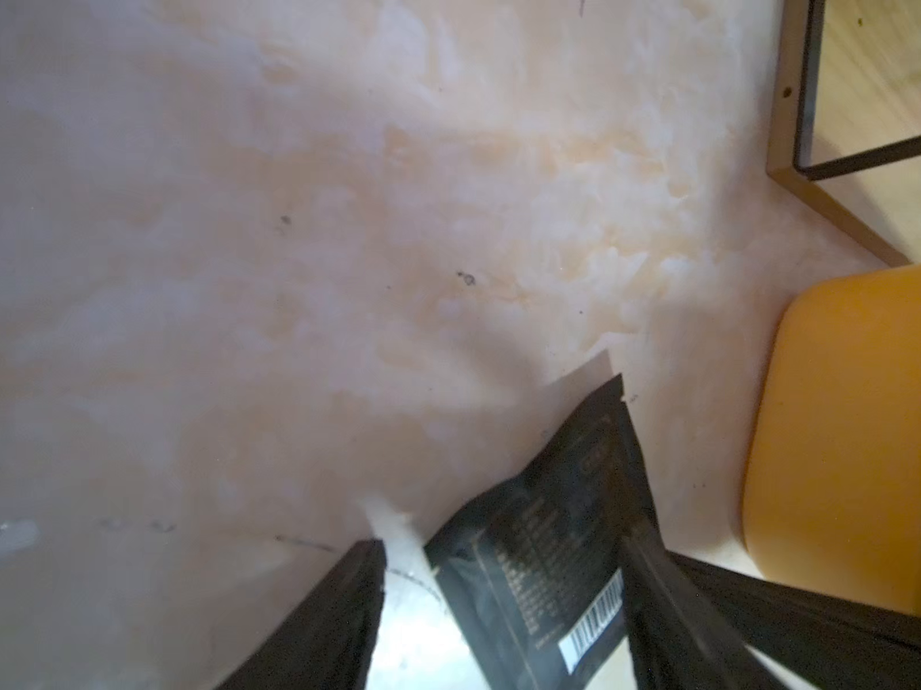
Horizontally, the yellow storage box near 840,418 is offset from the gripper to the right.
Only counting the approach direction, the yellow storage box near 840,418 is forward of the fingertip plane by 2.2 inches.
